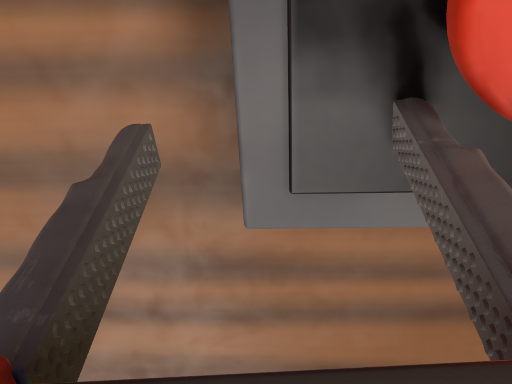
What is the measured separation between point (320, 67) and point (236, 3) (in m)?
0.032

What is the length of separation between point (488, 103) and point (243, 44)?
0.074 m

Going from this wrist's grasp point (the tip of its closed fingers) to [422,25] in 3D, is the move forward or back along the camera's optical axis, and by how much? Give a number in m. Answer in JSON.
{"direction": "back", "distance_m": 0.020}

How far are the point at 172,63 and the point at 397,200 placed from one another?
0.359ft

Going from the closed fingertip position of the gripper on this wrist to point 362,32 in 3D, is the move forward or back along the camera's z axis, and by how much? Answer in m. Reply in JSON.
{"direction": "back", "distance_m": 0.018}

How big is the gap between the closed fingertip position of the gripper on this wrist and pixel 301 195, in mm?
29

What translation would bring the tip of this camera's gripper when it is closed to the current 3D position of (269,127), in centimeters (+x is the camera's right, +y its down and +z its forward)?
(-0.1, -0.3, 0.3)

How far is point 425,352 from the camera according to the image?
0.978 ft

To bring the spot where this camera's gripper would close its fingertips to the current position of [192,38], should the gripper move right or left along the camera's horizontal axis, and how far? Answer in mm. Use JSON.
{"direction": "left", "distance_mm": 32}

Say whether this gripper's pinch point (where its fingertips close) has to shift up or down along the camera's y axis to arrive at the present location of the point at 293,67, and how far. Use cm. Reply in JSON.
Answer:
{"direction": "up", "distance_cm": 2.0}

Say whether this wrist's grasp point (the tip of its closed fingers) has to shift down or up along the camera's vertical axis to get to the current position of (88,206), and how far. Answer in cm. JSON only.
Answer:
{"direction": "down", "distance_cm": 2.3}

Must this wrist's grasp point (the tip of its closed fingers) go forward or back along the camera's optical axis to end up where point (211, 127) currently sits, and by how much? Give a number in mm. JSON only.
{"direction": "forward", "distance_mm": 59}

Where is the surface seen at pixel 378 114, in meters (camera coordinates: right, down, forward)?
(0.041, -0.026, 0.162)

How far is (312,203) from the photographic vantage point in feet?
0.609

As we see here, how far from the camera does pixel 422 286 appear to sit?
27.0cm

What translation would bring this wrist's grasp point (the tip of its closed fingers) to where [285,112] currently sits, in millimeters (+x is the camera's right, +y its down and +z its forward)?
(5, -7, 0)

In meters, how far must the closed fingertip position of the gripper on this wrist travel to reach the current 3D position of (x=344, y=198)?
0.039

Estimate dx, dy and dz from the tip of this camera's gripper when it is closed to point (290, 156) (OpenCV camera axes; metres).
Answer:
(0.007, 0.007, 0.005)

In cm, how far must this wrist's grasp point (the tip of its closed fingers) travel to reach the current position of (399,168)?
4.7

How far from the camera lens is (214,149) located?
0.231m
